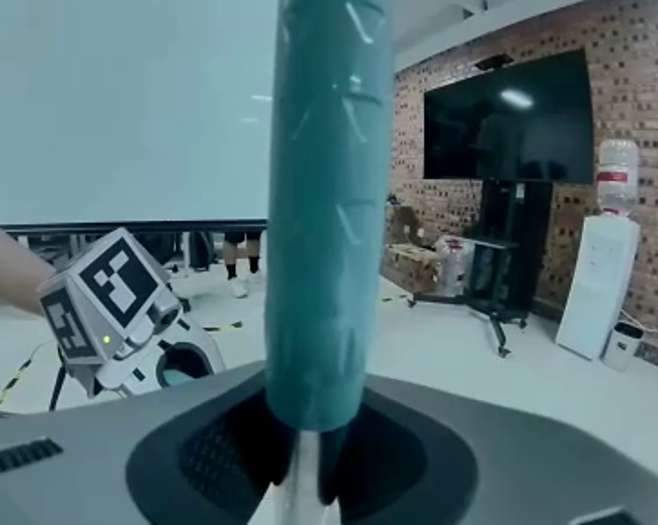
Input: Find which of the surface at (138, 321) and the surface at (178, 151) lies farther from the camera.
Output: The more distant is the surface at (178, 151).
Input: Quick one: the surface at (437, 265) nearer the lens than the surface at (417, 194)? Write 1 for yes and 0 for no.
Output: 1
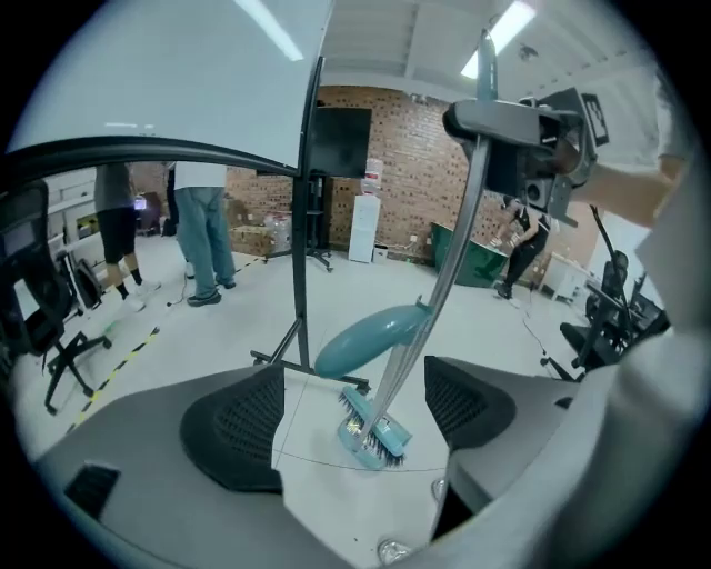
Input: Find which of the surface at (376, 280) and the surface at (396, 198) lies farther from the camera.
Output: The more distant is the surface at (396, 198).
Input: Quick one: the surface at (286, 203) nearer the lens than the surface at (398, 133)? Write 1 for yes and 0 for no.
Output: 0
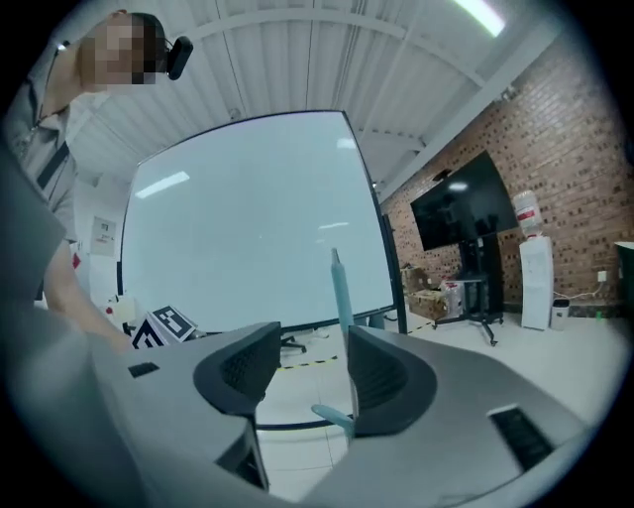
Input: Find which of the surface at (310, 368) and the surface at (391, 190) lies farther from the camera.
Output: The more distant is the surface at (391, 190).
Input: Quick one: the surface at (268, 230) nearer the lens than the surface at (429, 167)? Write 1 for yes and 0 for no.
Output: 1
